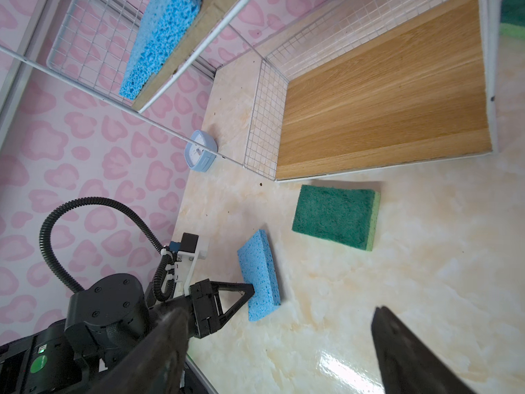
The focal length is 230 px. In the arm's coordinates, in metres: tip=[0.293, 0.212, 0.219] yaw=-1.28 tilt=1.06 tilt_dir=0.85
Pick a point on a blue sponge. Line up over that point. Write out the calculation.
Blue sponge: pixel (256, 262)
Going straight down, the gripper lands at: (419, 301)
Error right in the image ≈ -0.233 m
Error up in the image ≈ 0.048 m
Image right, in the arm's axes = (cos(yaw), sin(yaw)) = (cos(-1.28), sin(-1.28)) = (0.287, -0.958)
Image up, in the arm's axes = (-sin(yaw), cos(yaw)) = (0.958, 0.287)
Move = error right · image right + error up · image up = -0.233 · (0.287, -0.958) + 0.048 · (0.958, 0.287) = (-0.021, 0.237) m
Goal = tip + move = (0.293, 0.212) + (-0.021, 0.237) = (0.272, 0.449) m
Length of the move = √((-0.021)² + 0.237²) = 0.238 m
Already lined up (within 0.02 m)? 0.238 ≥ 0.02, so no
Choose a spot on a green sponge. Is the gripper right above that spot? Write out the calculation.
Green sponge: pixel (336, 215)
Going straight down, the gripper lands at: (419, 301)
Error right in the image ≈ -0.075 m
Error up in the image ≈ 0.095 m
Image right, in the arm's axes = (cos(yaw), sin(yaw)) = (cos(-1.28), sin(-1.28)) = (0.287, -0.958)
Image up, in the arm's axes = (-sin(yaw), cos(yaw)) = (0.958, 0.287)
Move = error right · image right + error up · image up = -0.075 · (0.287, -0.958) + 0.095 · (0.958, 0.287) = (0.069, 0.099) m
Goal = tip + move = (0.293, 0.212) + (0.069, 0.099) = (0.362, 0.311) m
Length of the move = √(0.069² + 0.099²) = 0.121 m
Lined up (within 0.02 m)? 0.121 ≥ 0.02, so no
